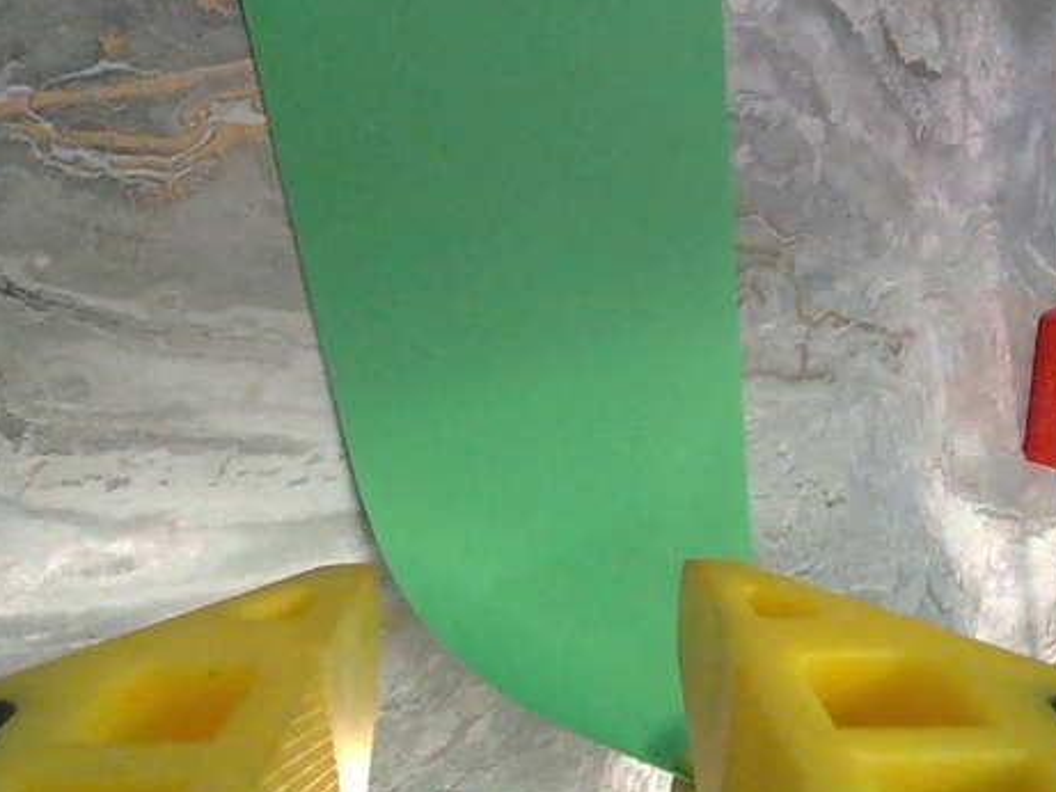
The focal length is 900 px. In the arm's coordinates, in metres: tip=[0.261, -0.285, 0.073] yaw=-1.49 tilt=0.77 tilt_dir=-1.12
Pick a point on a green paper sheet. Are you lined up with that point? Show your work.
Green paper sheet: pixel (489, 44)
Going straight down, the gripper lands at: (267, 450)
Gap right in the picture ~ 0.041 m
Gap up in the picture ~ 0.061 m
Picture right, in the arm's axes = (cos(yaw), sin(yaw)) = (cos(-1.49), sin(-1.49)) = (0.081, -0.997)
Picture up, in the arm's axes = (-sin(yaw), cos(yaw)) = (0.997, 0.081)
Move = gap right * picture right + gap up * picture up = 0.041 * (0.081, -0.997) + 0.061 * (0.997, 0.081) = (0.064, -0.036) m
Goal = tip + move = (0.261, -0.285) + (0.064, -0.036) = (0.325, -0.321) m
Distance to move = sqrt(0.064**2 + (-0.036)**2) = 0.073 m
Lined up (within 0.02 m)? 0.073 >= 0.02, so no
